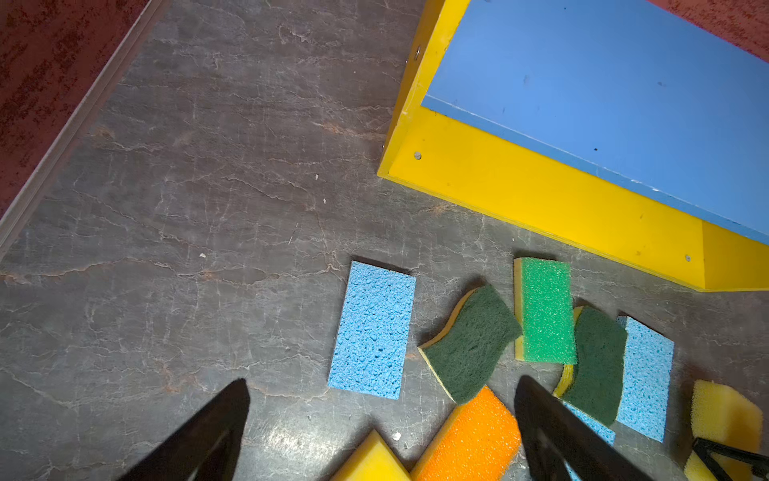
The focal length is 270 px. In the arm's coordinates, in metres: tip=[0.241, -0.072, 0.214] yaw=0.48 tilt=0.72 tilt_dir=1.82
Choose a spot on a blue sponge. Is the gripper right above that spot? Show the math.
Blue sponge: at (369, 351)
Going straight down, the gripper lands at: (342, 337)
Error right in the picture ≈ 0.029 m
Error up in the picture ≈ -0.014 m
Picture right, in the arm's axes = (cos(yaw), sin(yaw)) = (cos(0.48), sin(0.48)) = (0.887, 0.462)
Picture up, in the arm's axes = (-sin(yaw), cos(yaw)) = (-0.462, 0.887)
Move = error right × picture right + error up × picture up = 0.029 × (0.887, 0.462) + (-0.014) × (-0.462, 0.887) = (0.032, 0.001) m
Goal = tip + move = (0.241, -0.072) + (0.032, 0.001) = (0.273, -0.071) m
Length of the move = √(0.032² + 0.001²) = 0.032 m
Lined up (within 0.02 m)? 0.032 ≥ 0.02, so no
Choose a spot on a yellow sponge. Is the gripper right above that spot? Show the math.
Yellow sponge: at (372, 463)
Going straight down, the gripper lands at: (342, 337)
Error right in the picture ≈ 0.030 m
Error up in the picture ≈ -0.102 m
Picture right, in the arm's axes = (cos(yaw), sin(yaw)) = (cos(0.48), sin(0.48)) = (0.887, 0.462)
Picture up, in the arm's axes = (-sin(yaw), cos(yaw)) = (-0.462, 0.887)
Move = error right × picture right + error up × picture up = 0.030 × (0.887, 0.462) + (-0.102) × (-0.462, 0.887) = (0.074, -0.077) m
Goal = tip + move = (0.241, -0.072) + (0.074, -0.077) = (0.315, -0.149) m
Length of the move = √(0.074² + (-0.077)²) = 0.107 m
Lined up (within 0.02 m)? 0.107 ≥ 0.02, so no
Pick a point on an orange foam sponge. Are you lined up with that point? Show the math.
Orange foam sponge: at (474, 448)
Going straight down, the gripper lands at: (342, 337)
Error right in the picture ≈ 0.136 m
Error up in the picture ≈ -0.105 m
Picture right, in the arm's axes = (cos(yaw), sin(yaw)) = (cos(0.48), sin(0.48)) = (0.887, 0.462)
Picture up, in the arm's axes = (-sin(yaw), cos(yaw)) = (-0.462, 0.887)
Move = error right × picture right + error up × picture up = 0.136 × (0.887, 0.462) + (-0.105) × (-0.462, 0.887) = (0.169, -0.030) m
Goal = tip + move = (0.241, -0.072) + (0.169, -0.030) = (0.410, -0.102) m
Length of the move = √(0.169² + (-0.030)²) = 0.172 m
Lined up (within 0.02 m)? 0.172 ≥ 0.02, so no
